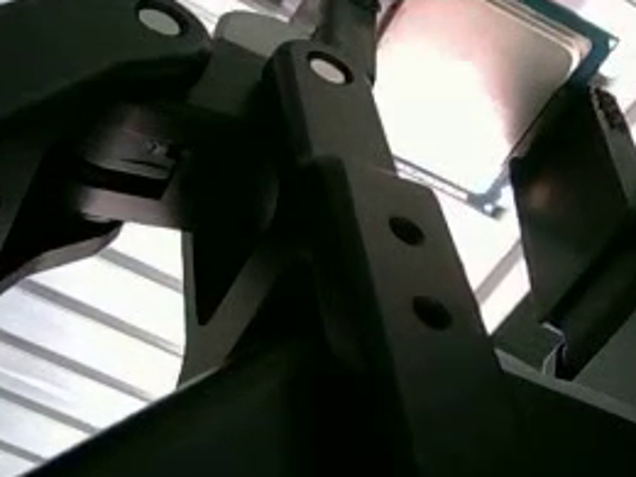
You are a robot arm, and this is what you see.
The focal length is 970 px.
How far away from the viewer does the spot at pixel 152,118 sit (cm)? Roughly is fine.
10
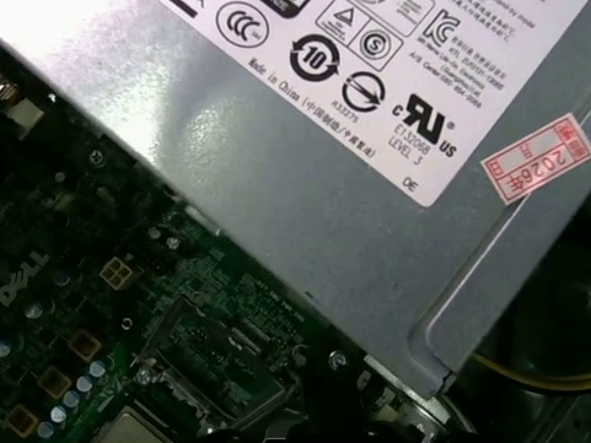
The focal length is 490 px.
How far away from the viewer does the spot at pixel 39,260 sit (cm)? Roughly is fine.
21
